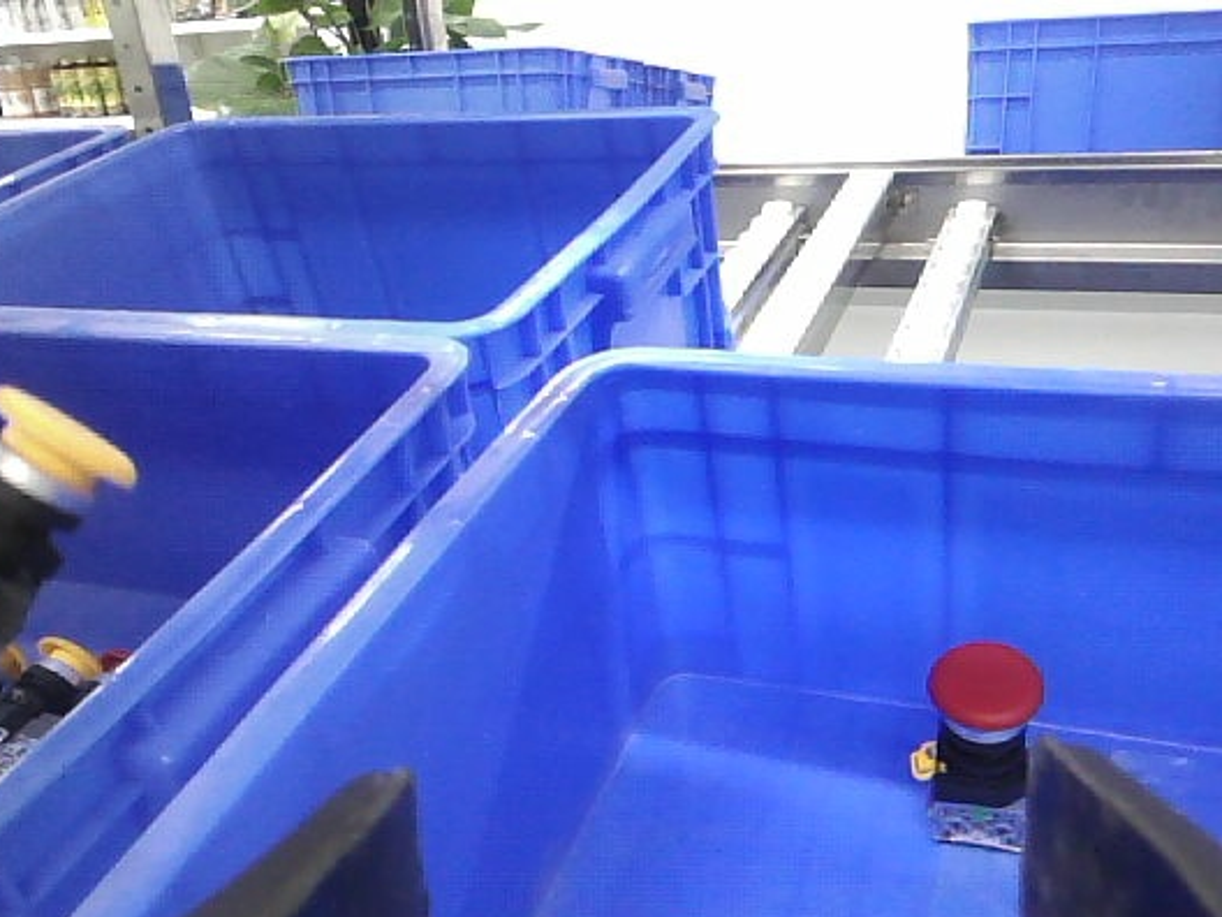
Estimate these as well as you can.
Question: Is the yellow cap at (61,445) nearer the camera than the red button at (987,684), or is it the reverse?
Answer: the yellow cap

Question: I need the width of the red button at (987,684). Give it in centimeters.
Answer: around 3.6 centimeters

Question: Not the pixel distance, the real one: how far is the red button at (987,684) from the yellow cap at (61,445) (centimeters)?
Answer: around 28.3 centimeters

